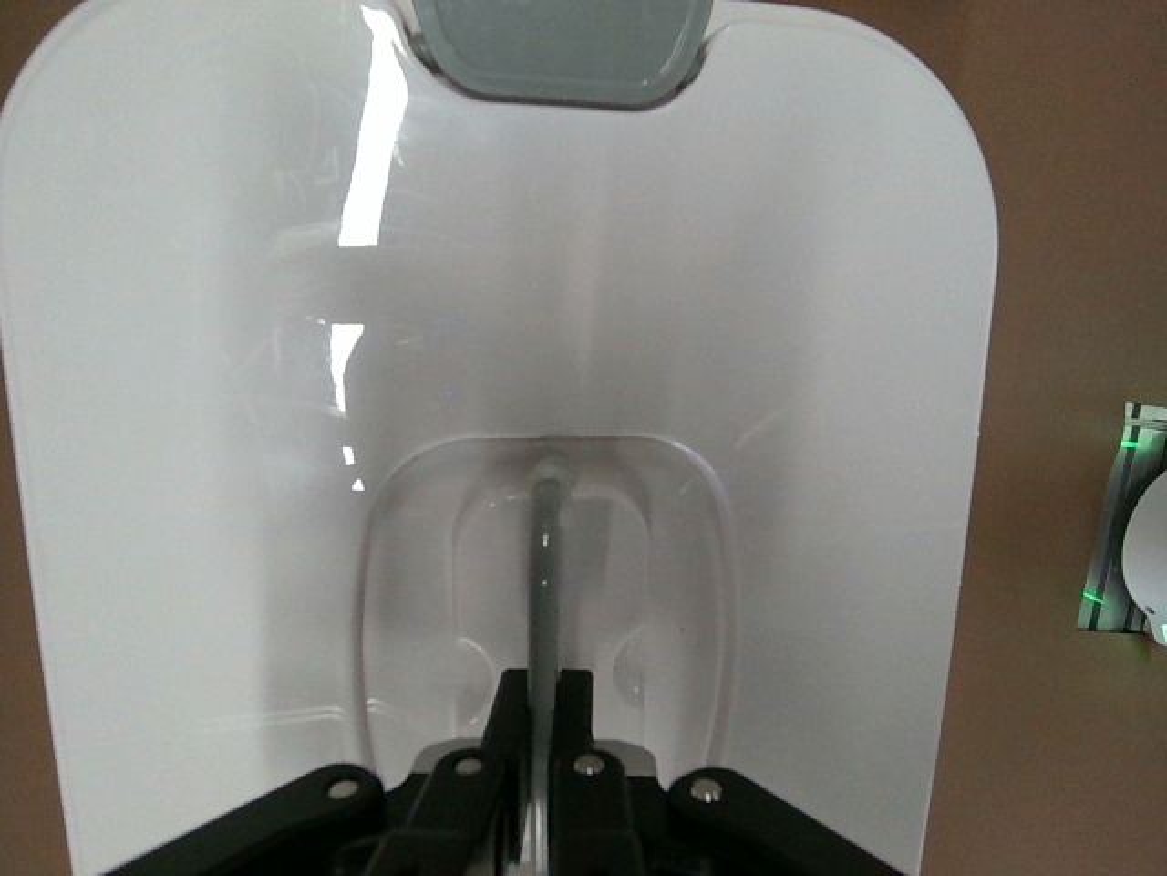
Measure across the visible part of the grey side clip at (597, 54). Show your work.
True size ≈ 6.1 cm
Endpoints: (429, 54), (697, 54)
Apparent size = 697 - 429 = 268 px
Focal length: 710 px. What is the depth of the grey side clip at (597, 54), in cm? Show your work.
Depth = focal length × true size / apparent size = 710 × 6.1 / 268 = 16.2 cm
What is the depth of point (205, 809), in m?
0.175
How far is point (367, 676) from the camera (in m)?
0.186
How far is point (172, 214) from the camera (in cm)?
15.6
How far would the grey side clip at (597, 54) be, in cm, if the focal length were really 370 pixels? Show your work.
Depth = focal length × true size / apparent size = 370 × 6.1 / 268 = 8.4 cm
